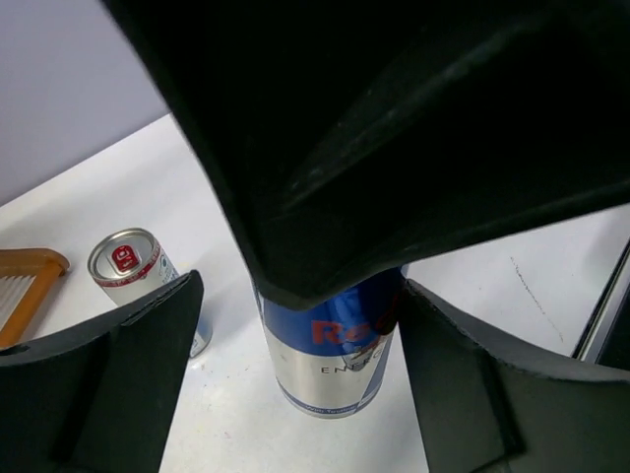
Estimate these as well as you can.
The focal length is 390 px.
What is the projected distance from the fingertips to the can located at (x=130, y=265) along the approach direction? 0.079 m
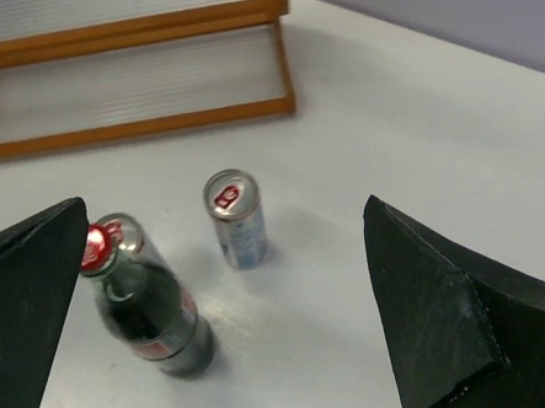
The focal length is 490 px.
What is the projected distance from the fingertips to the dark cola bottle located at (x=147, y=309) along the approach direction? 0.045 m
